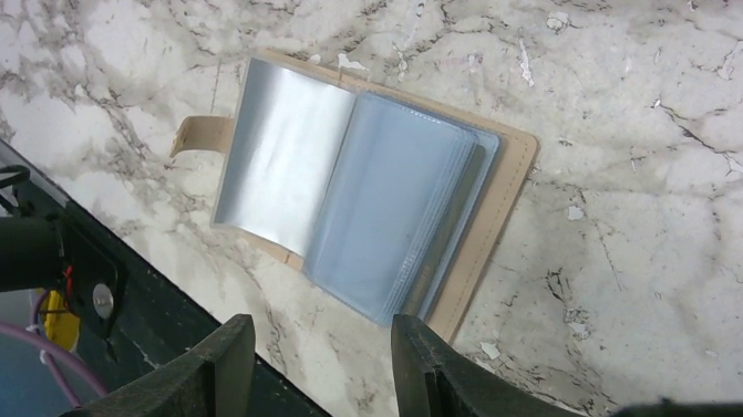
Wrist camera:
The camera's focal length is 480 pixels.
length of the card holder located at column 405, row 152:
9 centimeters.
